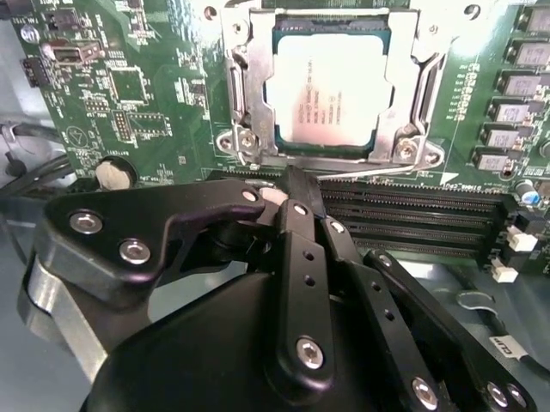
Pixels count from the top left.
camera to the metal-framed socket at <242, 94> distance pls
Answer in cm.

14.5 cm, roughly.

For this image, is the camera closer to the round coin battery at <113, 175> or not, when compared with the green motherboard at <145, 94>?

No.

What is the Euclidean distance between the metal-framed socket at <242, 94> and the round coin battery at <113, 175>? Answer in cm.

Approximately 9.1 cm.

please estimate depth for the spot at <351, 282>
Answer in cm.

Its depth is about 9.5 cm.

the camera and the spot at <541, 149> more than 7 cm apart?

Yes.

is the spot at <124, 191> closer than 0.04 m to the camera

No.

